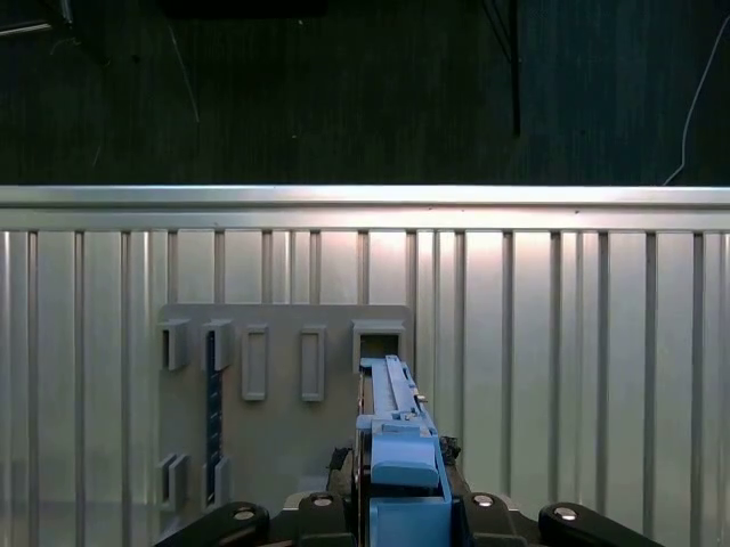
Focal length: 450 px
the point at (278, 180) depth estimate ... 119.1 centimetres
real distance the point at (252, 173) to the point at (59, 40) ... 63.7 centimetres
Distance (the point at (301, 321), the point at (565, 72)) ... 115.9 centimetres
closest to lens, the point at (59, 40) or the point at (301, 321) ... the point at (301, 321)
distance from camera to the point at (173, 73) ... 119.8 centimetres
